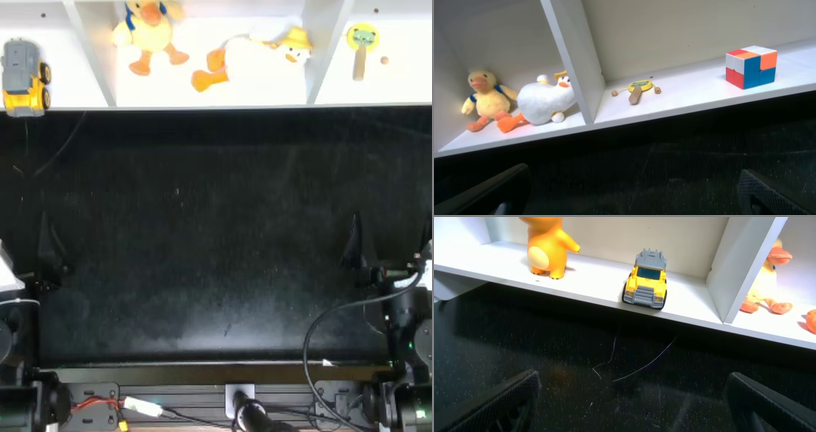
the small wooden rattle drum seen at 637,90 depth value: 38 centimeters
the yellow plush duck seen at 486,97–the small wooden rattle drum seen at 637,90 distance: 33 centimeters
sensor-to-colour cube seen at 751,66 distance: 29 centimeters
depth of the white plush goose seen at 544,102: 34 centimeters
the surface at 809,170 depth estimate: 26 centimeters
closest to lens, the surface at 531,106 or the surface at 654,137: the surface at 531,106
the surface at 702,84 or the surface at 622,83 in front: the surface at 702,84
